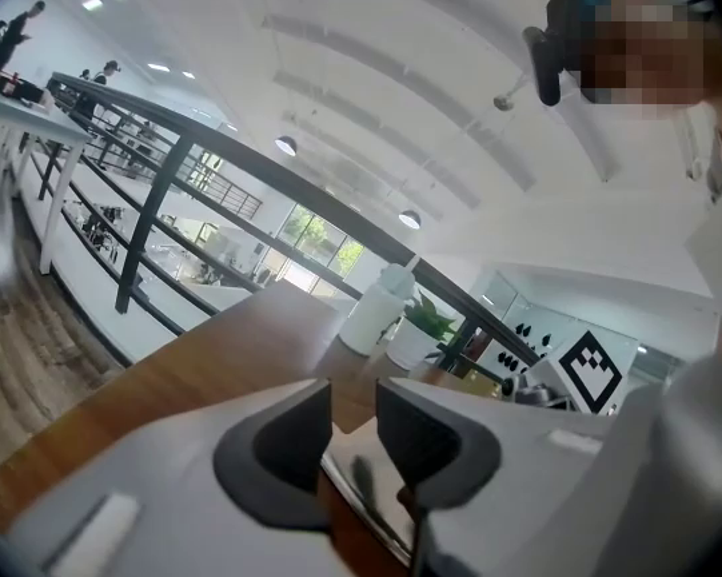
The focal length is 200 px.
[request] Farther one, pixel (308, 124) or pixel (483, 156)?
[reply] Pixel (308, 124)
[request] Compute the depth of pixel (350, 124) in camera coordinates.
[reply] Approx. 3.67 metres
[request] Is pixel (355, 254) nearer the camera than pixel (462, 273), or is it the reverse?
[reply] Pixel (462, 273)
